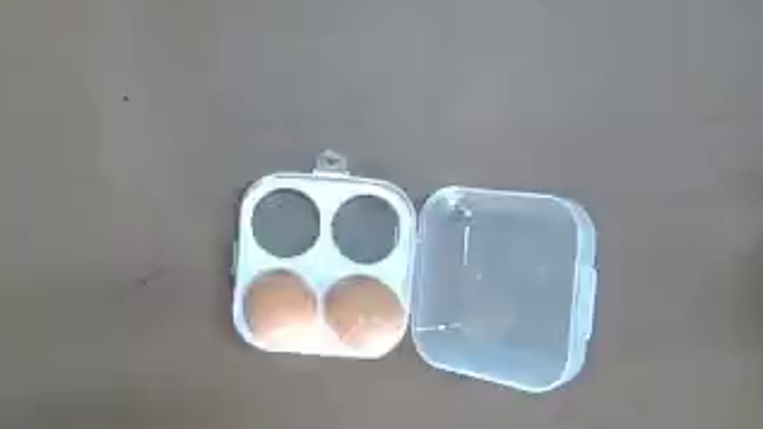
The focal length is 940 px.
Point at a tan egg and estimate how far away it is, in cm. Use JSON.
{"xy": [367, 312], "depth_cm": 52.6}
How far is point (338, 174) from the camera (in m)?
0.565
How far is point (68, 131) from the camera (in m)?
0.571
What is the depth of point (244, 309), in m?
0.532
